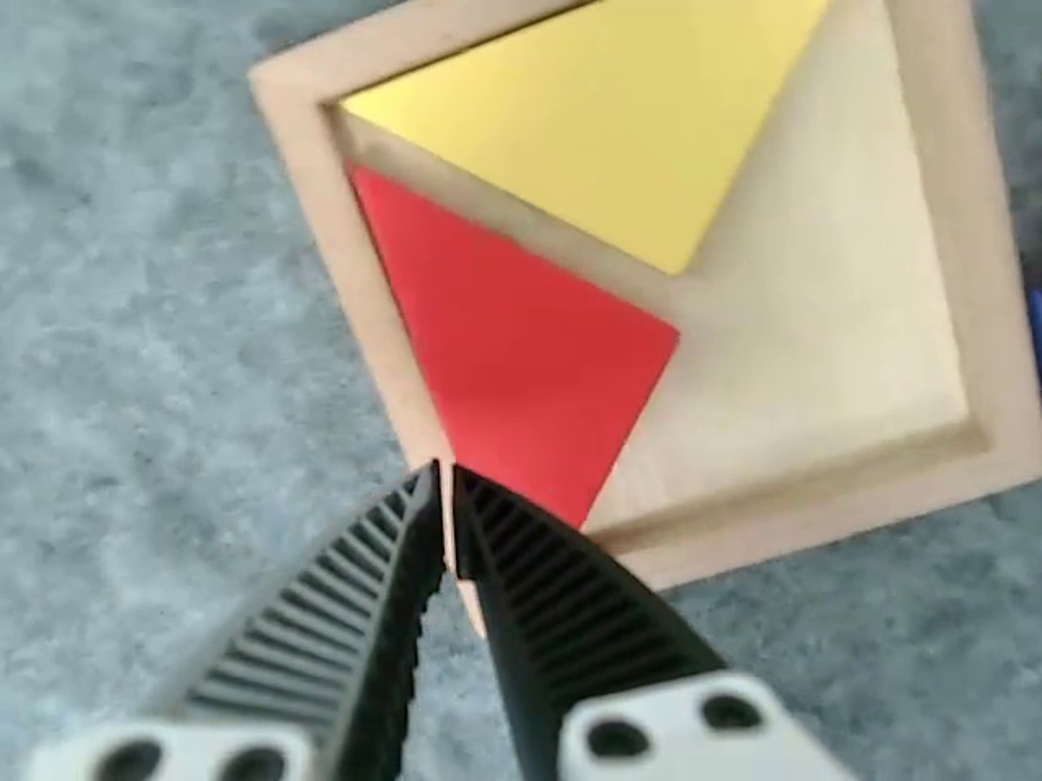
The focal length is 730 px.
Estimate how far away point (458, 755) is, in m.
0.177
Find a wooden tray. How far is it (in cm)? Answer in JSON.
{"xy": [310, 147], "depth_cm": 13.5}
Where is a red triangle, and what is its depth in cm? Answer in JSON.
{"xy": [523, 360], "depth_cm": 14.1}
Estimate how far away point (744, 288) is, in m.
0.146
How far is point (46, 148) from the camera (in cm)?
14.3
